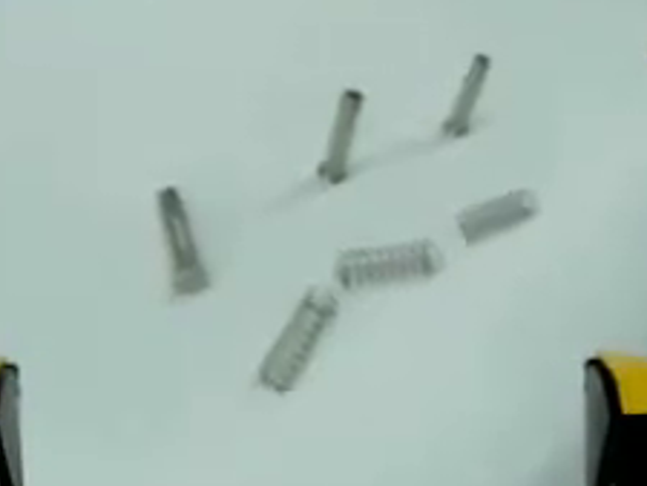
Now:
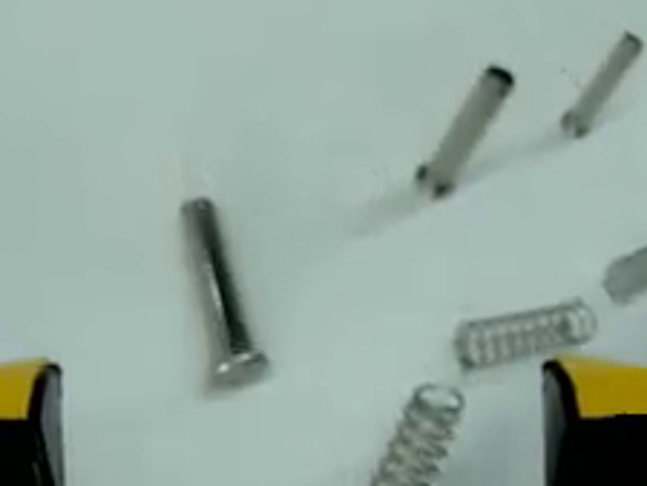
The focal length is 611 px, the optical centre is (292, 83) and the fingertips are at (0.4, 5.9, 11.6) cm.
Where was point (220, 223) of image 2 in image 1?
[181, 202]
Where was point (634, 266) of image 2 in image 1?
[484, 212]
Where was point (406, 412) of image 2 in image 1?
[299, 310]
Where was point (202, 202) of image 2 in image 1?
[170, 189]
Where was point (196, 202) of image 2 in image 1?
[166, 189]
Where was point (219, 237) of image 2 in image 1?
[181, 208]
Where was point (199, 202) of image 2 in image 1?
[168, 189]
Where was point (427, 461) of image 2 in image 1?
[310, 337]
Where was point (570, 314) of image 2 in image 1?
[428, 250]
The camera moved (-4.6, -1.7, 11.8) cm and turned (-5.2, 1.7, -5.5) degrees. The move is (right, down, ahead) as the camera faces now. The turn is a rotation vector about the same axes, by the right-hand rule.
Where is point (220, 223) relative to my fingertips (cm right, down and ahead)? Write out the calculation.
Match in image 1: (181, 202)
Lens distortion: small
With the camera's turn undone = (181, 202) rotated by (5.2, -1.7, 5.5) degrees = (156, 134)
Parallax in y = 134 − 223 = -89 px
Pixels from centre = 134 − 83 = 51 px
Depth = (focal length × move down − pixels from centre × move ahead) / parallax = (611 × (-1.7) − 51 × 11.8) / (-89) = (-1038.7 − 601.8) / (-89) = -1640.5 / (-89) = 18.4 cm
Right of the camera = (x − centre x) × depth / focal length = (220 − 292) × 18.4 / 611 = -2.2 cm
Down from the camera = (y − centre y) × depth / focal length = (223 − 83) × 18.4 / 611 = 4.2 cm
Offset = (right, down, depth) − fingertips = (-2.2, 4.2, 18.4) − (0.4, 5.9, 11.6) = (-2.6, -1.7, 6.8) cm
Between the fingers? no
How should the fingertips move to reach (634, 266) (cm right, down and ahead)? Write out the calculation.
Match in image 1: (484, 212)
Lens distortion: too large to triangulate
Estimated depth ≈ 21.2 cm
Right of the camera ≈ 13.8 cm
Down from the camera ≈ 7.4 cm
Offset = (right, down, depth) − fingertips = (13.8, 7.4, 21.2) − (0.4, 5.9, 11.6) = (13.4, 1.5, 9.6) cm
Between the fingers? no
